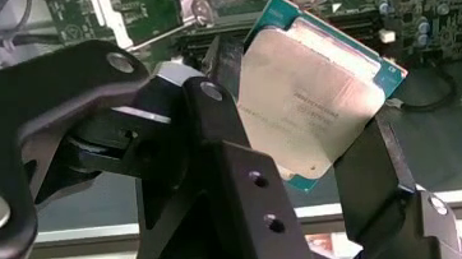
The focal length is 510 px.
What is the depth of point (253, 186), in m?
0.08
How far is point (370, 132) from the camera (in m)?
0.15
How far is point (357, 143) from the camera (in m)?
0.15
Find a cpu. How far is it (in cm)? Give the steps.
Location: (314, 103)
Edges: (242, 62), (359, 132)
Size in the image = sqrt((359 - 242)^2 + (132 - 62)^2) = 136 px
Actual size ≈ 4.1 cm
Distance = focal length * actual size / size in the image = 510 * 4.1 / 136 = 15.4 cm
